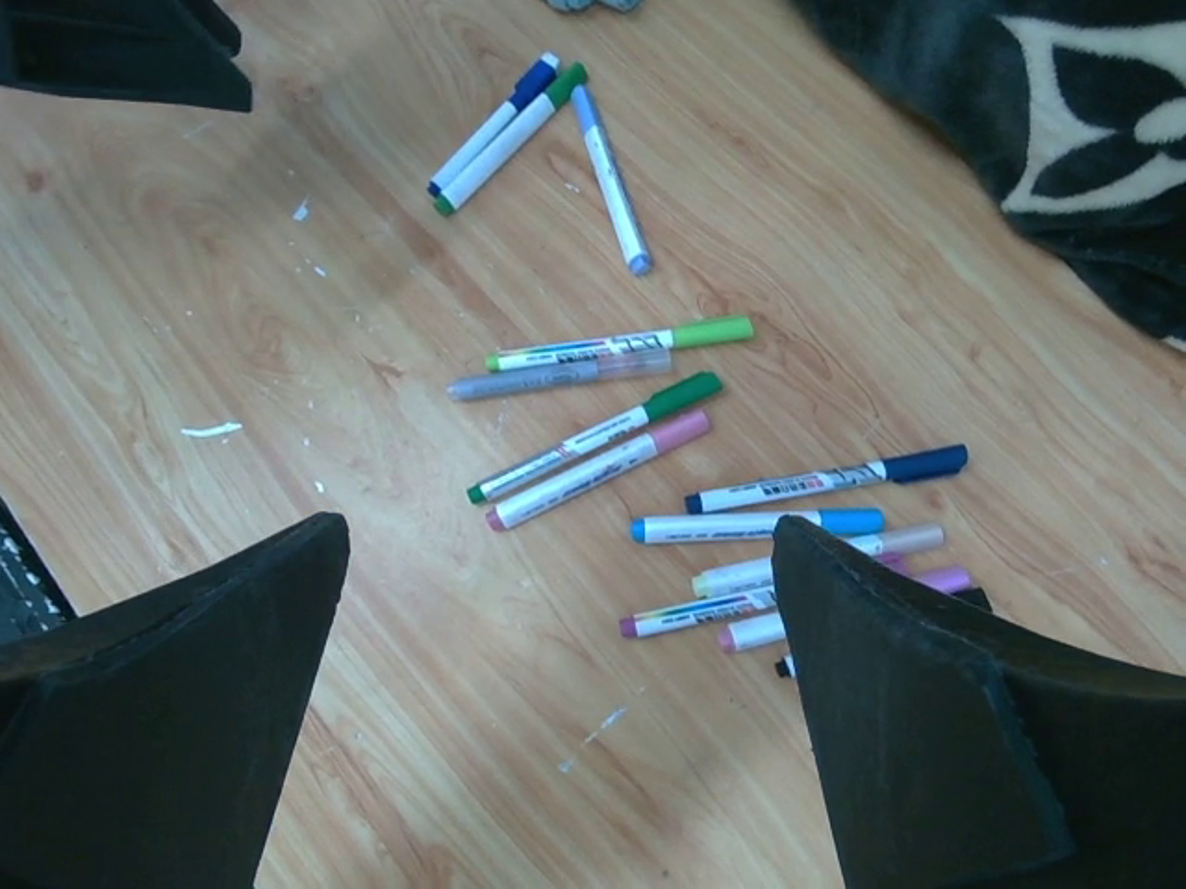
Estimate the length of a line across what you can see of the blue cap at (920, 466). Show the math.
Physical size ≈ 4.1 cm
Edge pixels: (886, 473), (968, 457)
Size in pixels = √((968 − 886)² + (473 − 457)²) = 84 px
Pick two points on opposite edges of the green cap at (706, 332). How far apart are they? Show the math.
Physical size ≈ 4.0 cm
Edge pixels: (675, 337), (750, 325)
Size in pixels = √((750 − 675)² + (337 − 325)²) = 76 px
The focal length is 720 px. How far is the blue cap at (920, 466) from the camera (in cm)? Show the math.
Distance from the camera = focal length × physical size ÷ size in pixels = 720 × 4.1 ÷ 84 = 35.1 cm
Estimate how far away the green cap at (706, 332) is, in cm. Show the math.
Distance from the camera = focal length × physical size ÷ size in pixels = 720 × 4.0 ÷ 76 = 37.9 cm
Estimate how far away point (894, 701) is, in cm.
9.3
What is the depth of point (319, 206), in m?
0.422
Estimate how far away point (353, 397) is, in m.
0.392
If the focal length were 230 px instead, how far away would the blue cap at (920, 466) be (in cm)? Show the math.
Distance from the camera = focal length × physical size ÷ size in pixels = 230 × 4.1 ÷ 84 = 11.2 cm
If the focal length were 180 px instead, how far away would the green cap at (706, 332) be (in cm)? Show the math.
Distance from the camera = focal length × physical size ÷ size in pixels = 180 × 4.0 ÷ 76 = 9.5 cm
